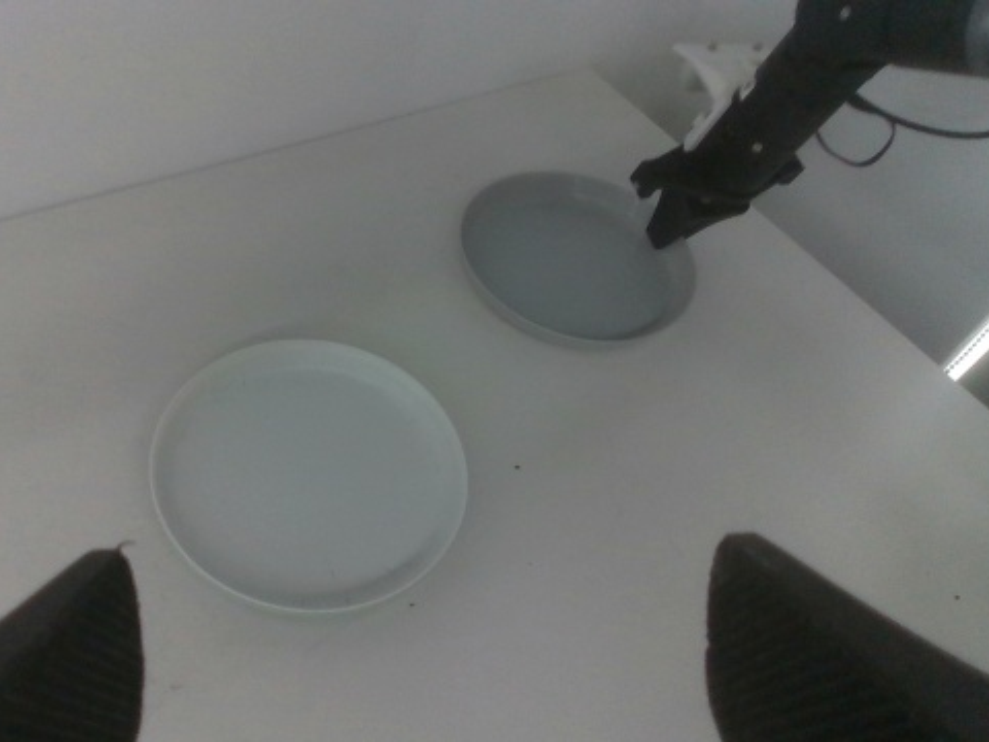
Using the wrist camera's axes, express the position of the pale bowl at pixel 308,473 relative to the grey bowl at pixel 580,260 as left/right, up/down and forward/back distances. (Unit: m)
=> left 0.204 meters, down 0.153 meters, back 0.173 meters
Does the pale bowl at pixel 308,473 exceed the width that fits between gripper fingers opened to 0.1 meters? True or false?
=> true
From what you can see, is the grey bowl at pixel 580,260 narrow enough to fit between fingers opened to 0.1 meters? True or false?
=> false
